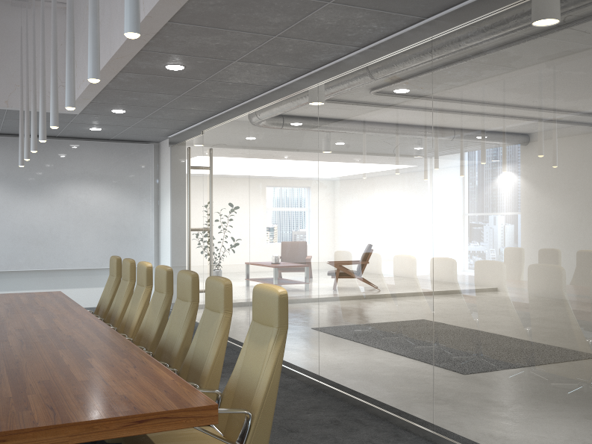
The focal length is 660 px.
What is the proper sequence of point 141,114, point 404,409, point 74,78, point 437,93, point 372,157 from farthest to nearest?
point 141,114, point 372,157, point 404,409, point 437,93, point 74,78

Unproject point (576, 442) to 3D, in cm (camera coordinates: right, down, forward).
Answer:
(177, 139, 419)

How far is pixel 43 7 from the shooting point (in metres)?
6.49

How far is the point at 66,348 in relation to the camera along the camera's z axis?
16.0ft

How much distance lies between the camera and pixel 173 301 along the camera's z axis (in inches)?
490

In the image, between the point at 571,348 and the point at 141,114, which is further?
the point at 141,114

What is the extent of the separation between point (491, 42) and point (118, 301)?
5194 mm

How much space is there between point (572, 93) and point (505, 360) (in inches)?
74.9

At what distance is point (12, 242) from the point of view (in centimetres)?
1215

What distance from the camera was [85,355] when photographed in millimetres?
4590

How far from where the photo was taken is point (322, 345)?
23.6 ft

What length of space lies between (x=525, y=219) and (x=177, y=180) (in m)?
8.55

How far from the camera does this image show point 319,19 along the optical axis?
5.47m

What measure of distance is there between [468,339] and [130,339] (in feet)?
11.0

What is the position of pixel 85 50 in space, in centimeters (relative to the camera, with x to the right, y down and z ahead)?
(-259, -211, 813)

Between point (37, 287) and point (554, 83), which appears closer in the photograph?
point (554, 83)

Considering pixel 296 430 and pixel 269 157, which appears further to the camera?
pixel 269 157

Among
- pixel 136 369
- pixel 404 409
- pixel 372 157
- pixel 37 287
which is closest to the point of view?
pixel 136 369

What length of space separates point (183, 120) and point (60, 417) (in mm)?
8055

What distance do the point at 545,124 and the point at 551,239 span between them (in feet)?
2.51

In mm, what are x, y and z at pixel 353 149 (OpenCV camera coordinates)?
(574, -723, 6616)

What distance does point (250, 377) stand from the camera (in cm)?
429

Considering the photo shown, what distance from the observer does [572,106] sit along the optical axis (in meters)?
4.22
